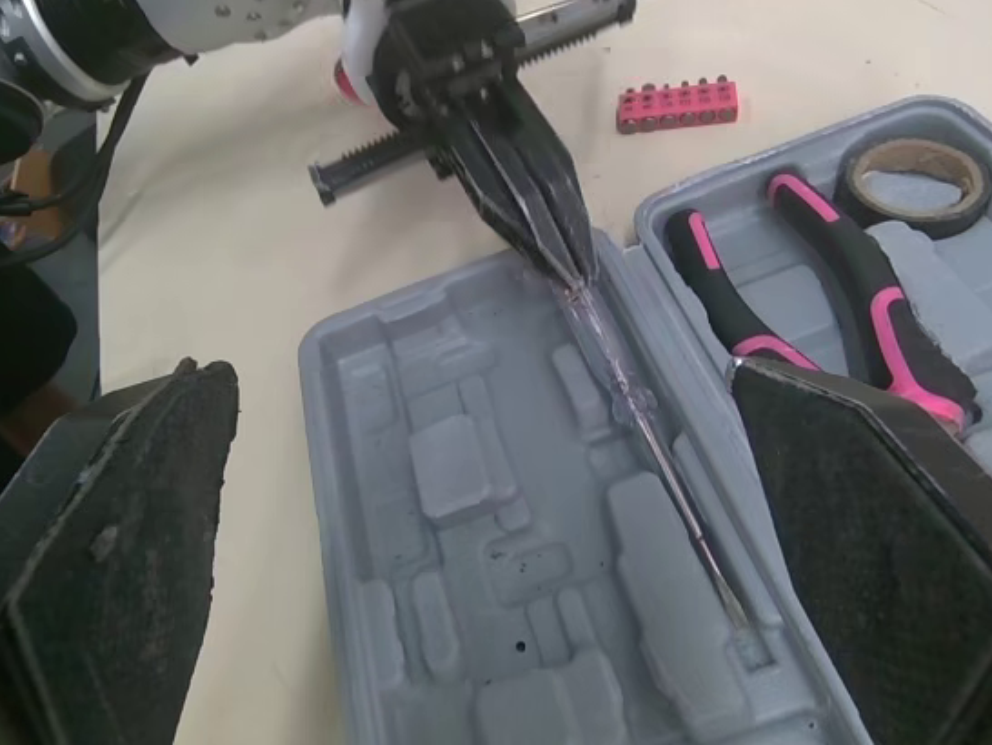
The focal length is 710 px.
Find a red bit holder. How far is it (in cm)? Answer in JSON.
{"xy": [647, 109], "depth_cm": 29.9}
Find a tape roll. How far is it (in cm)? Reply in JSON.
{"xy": [931, 158], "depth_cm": 23.6}
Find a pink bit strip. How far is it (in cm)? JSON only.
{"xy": [891, 349], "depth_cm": 19.2}
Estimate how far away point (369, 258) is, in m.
0.304
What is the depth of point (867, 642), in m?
0.070
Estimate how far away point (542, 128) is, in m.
0.238
